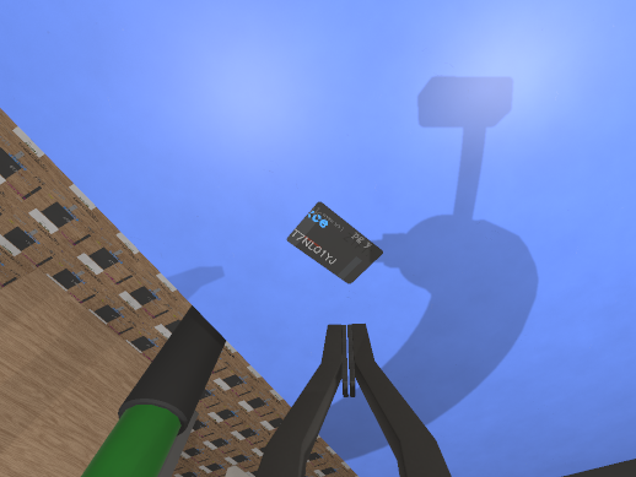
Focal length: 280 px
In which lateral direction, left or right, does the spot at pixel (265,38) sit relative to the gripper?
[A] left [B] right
A

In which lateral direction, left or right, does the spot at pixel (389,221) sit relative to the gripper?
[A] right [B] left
A

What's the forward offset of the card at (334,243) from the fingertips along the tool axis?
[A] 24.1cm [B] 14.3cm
B

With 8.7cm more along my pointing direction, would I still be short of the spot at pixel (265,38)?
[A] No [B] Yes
B

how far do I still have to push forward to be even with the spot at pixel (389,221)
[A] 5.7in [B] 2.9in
A

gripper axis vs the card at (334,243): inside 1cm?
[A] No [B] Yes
A

